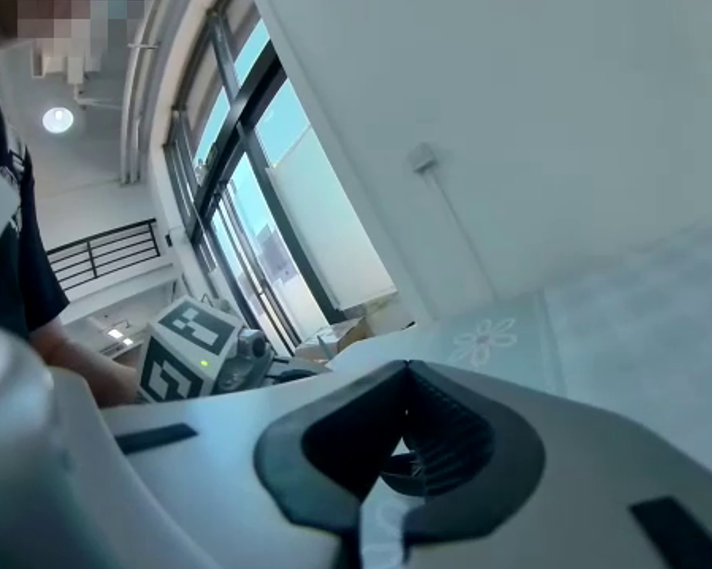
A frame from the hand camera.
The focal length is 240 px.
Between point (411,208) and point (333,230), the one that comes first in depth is point (411,208).
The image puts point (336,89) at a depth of 834 millimeters.
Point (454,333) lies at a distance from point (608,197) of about 596 millimeters.
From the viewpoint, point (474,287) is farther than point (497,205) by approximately 165 millimeters.
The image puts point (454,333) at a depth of 540 millimeters.
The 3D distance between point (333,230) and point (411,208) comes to 799 millimeters.
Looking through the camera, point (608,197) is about 406 millimeters away.
